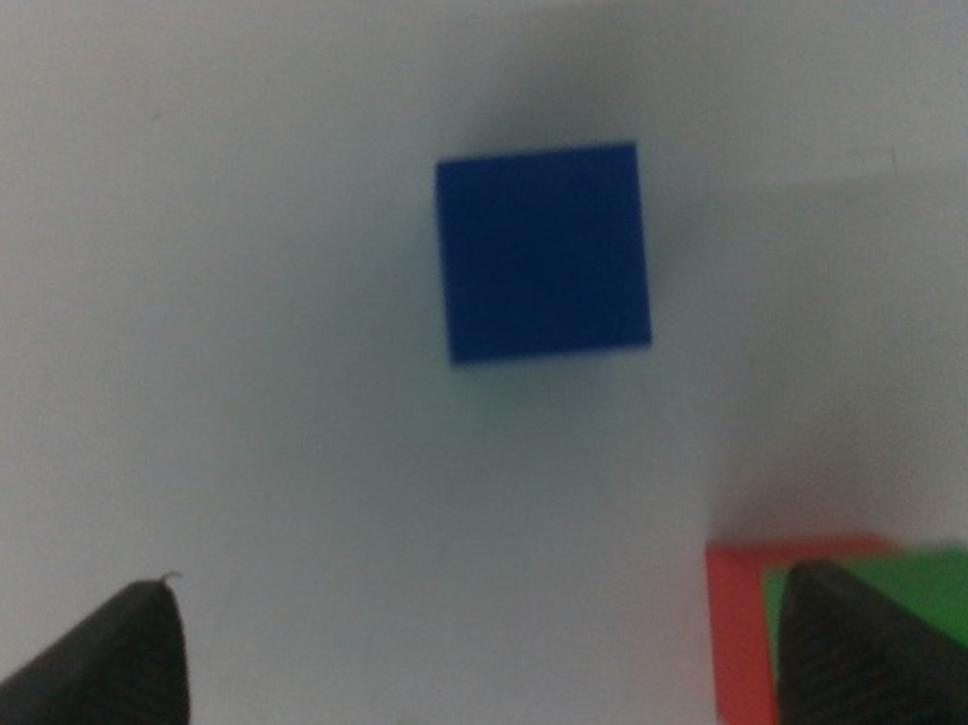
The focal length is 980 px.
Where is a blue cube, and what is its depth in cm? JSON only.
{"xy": [542, 236], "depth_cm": 23.5}
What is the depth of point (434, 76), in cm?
27.6
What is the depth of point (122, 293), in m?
0.28
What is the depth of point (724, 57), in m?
0.28
